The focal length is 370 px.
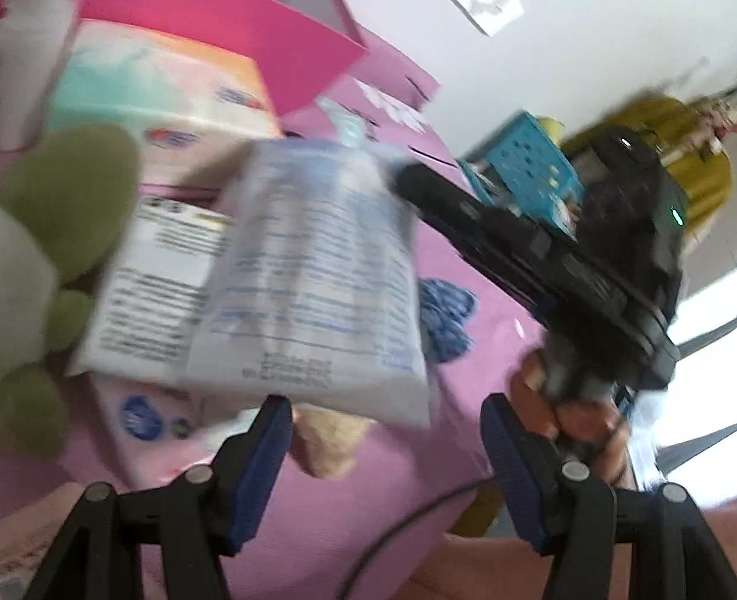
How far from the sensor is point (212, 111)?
0.508 ft

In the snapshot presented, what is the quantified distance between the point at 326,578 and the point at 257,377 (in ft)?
0.388

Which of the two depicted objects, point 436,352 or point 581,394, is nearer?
point 581,394

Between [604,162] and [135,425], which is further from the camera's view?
[604,162]

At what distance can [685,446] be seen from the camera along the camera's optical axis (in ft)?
5.274

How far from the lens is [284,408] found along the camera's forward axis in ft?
0.347

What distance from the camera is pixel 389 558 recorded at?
17.4cm

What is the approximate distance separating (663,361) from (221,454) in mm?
191

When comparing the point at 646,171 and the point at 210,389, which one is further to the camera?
the point at 646,171

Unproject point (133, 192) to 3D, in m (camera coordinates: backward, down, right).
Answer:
(-0.119, -0.042, -0.093)

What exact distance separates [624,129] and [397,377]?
1.247 metres

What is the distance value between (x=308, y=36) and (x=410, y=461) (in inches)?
11.60

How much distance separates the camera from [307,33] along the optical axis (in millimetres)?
200

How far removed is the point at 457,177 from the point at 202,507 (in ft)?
1.740

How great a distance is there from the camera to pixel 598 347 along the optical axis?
0.141 m

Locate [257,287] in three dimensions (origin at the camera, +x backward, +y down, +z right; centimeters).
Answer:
(-12.5, -0.5, -3.9)

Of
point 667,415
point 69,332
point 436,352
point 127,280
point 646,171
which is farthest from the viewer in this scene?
point 667,415

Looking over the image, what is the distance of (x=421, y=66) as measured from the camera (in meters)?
0.538

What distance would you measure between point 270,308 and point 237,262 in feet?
0.088

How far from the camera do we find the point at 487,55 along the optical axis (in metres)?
0.546

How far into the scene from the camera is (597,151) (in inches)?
38.55

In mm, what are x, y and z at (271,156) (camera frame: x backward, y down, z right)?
(-161, -68, -46)

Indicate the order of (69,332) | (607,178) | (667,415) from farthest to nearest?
(667,415) → (607,178) → (69,332)
